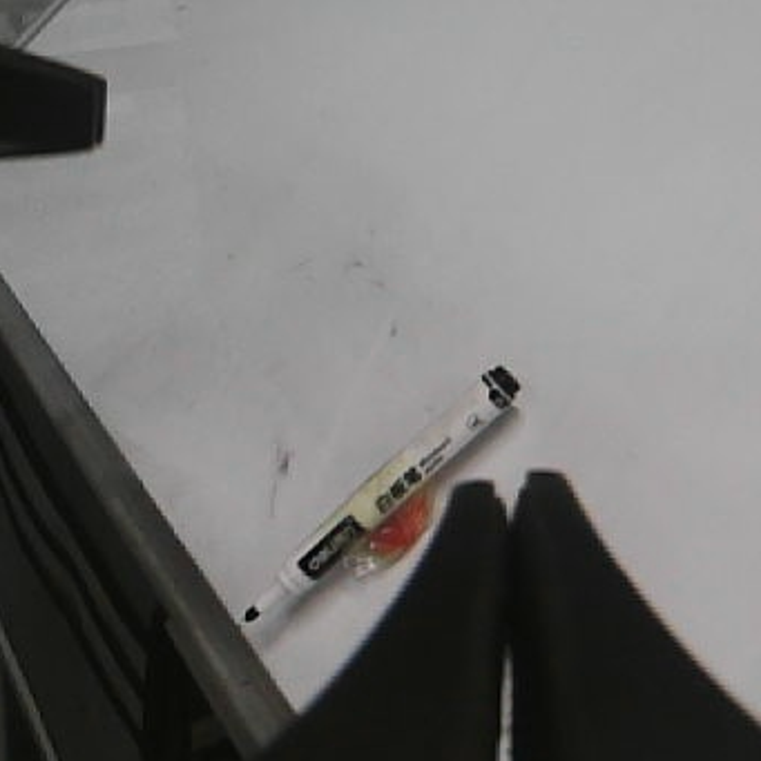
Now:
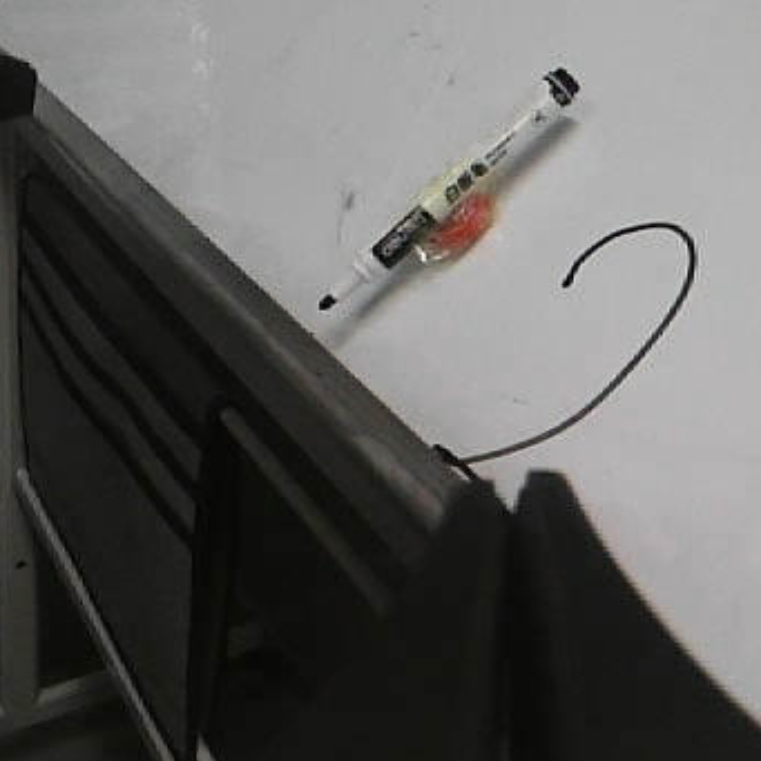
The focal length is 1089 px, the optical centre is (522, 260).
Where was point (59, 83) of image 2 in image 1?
[0, 253]
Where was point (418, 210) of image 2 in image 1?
[348, 521]
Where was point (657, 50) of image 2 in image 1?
[603, 335]
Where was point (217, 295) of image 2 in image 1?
[145, 562]
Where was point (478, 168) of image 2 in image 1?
[412, 475]
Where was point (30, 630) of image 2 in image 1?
out of view
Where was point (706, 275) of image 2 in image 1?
hidden
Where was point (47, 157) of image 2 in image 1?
out of view
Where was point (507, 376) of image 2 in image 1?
hidden
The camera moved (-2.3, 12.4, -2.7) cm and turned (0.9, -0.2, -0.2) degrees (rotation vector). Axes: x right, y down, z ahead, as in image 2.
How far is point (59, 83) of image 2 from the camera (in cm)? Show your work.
Match in image 1: (0, 253)
Lens distortion: small
Corrected for the turn = (0, 253) rotated by (-0.9, 0.2, 0.2) degrees = (5, 268)
Disparity in y = 268 - 83 = 185 px
Pixels from centre = 268 - 260 = 8 px
Depth = (focal length · move down - pixels from centre · move ahead) / disparity = (1089 · 12.4 - 8 · (-2.7)) / 185 = (13503.6 - (-21.6)) / 185 = 13525.2 / 185 = 73.1 cm
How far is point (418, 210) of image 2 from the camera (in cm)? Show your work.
Match in image 1: (348, 521)
Lens distortion: small
Corrected for the turn = (348, 521) rotated by (-0.9, 0.2, 0.2) degrees = (350, 538)
Disparity in y = 538 - 210 = 328 px
Pixels from centre = 538 - 260 = 278 px
Depth = (focal length · move down - pixels from centre · move ahead) / disparity = (1089 · 12.4 - 278 · (-2.7)) / 328 = (13503.6 - (-750.6)) / 328 = 14254.2 / 328 = 43.5 cm
